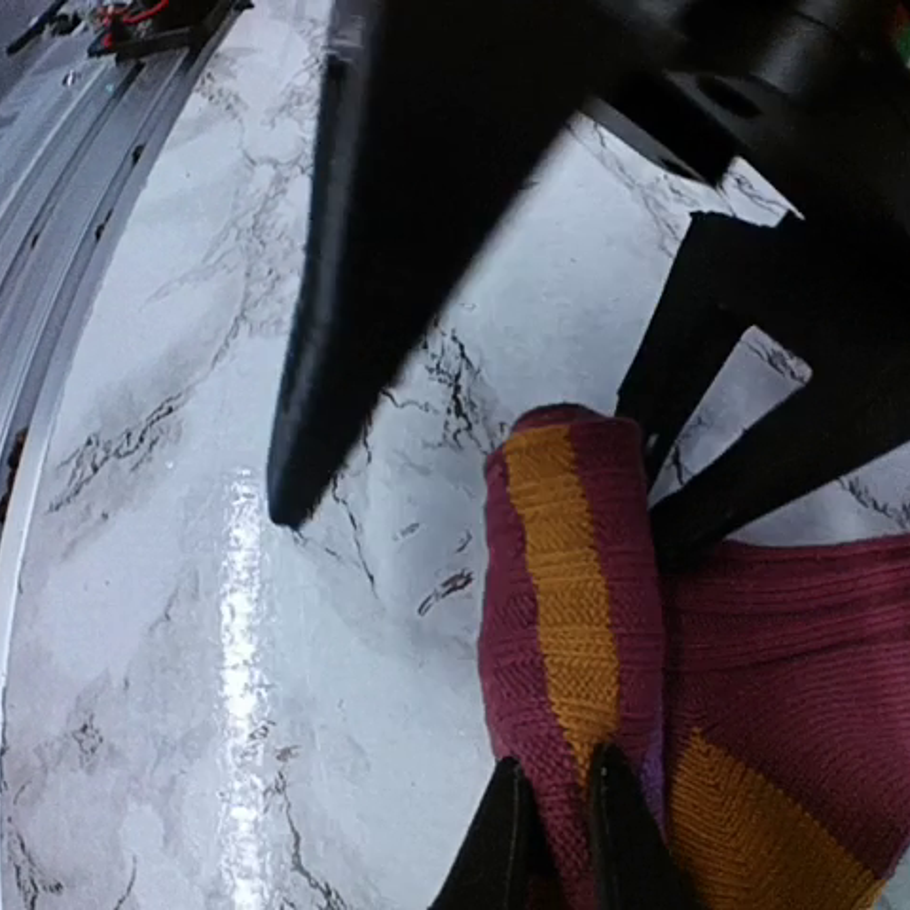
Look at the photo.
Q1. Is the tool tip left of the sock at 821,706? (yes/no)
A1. yes

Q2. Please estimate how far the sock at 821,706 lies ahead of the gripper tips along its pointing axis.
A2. 0.018 m

